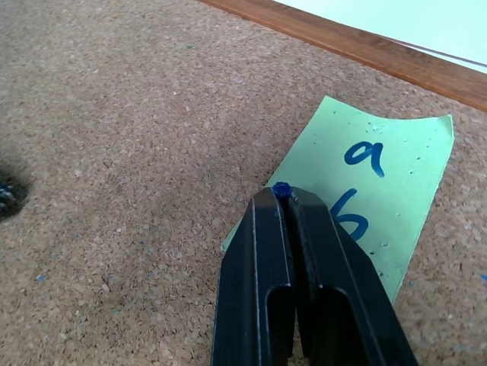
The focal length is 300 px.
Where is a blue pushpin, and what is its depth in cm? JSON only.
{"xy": [281, 188], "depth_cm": 9.7}
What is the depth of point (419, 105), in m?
0.120
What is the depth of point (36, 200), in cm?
11.6
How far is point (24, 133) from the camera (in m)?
0.135
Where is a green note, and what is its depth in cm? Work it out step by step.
Pixel: (374, 205)
Opposite edges: (284, 158), (427, 212)
Size in pixels = √((427 - 284)² + (212 - 158)²) = 153 px
Physical size ≈ 5.1 cm
Depth = focal length · physical size / size in pixels = 300 · 5.1 / 153 = 10.0 cm
